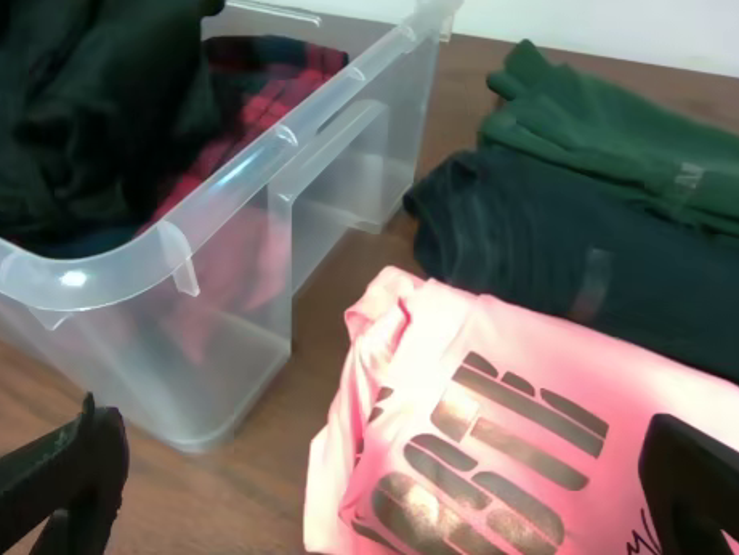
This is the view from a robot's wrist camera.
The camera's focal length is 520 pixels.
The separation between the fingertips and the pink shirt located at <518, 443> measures 12.4 cm.
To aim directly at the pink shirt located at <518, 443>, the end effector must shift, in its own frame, down.
